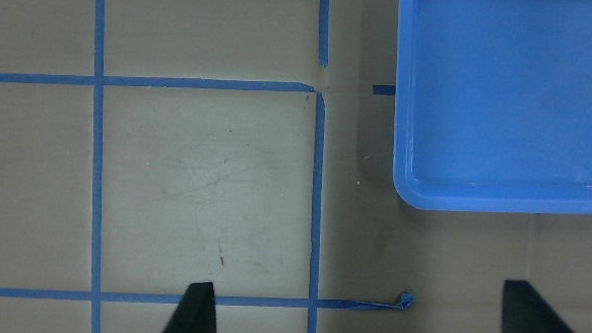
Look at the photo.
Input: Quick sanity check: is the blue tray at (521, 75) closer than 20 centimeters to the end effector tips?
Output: No.
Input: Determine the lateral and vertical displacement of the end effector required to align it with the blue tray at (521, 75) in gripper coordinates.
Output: Right: 20.2 centimeters, up: 6.6 centimeters.
